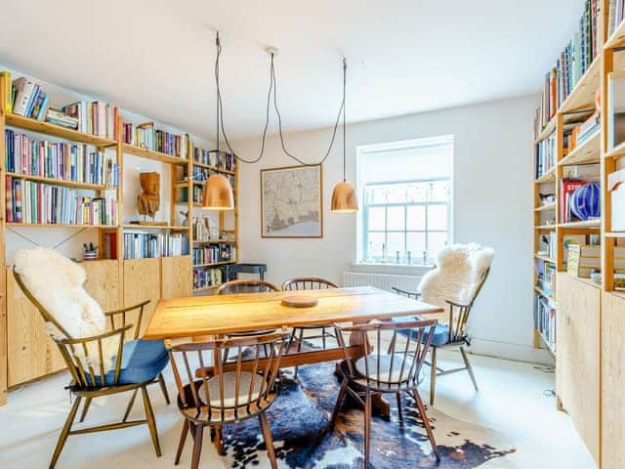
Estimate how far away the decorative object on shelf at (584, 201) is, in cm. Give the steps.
Endpoints: (587, 182), (587, 220)
True size ≈ 21.3 cm
Size in the image = 220 − 182 = 38 px
Focal length ≈ 330 px
Distance = focal length × true size / size in the image = 330 × 21.3 / 38 = 185.0 cm
